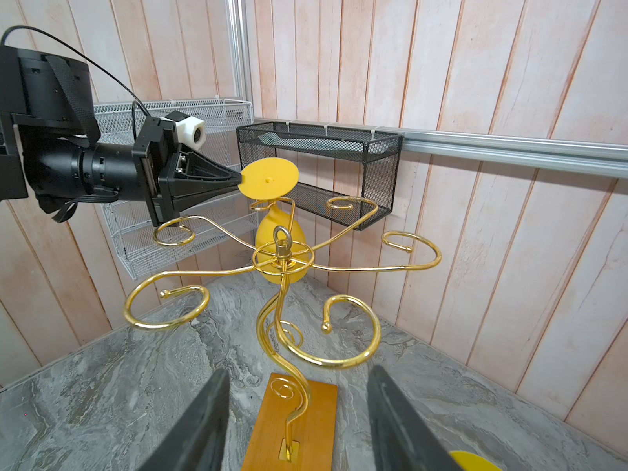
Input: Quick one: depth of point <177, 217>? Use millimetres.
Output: 294 millimetres
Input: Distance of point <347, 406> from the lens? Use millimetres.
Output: 455 millimetres
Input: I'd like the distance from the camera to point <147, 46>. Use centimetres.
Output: 54.8 centimetres
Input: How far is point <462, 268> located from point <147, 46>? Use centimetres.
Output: 77.7 centimetres
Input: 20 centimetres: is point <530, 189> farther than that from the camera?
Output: yes
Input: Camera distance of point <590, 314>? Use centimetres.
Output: 40.6 centimetres
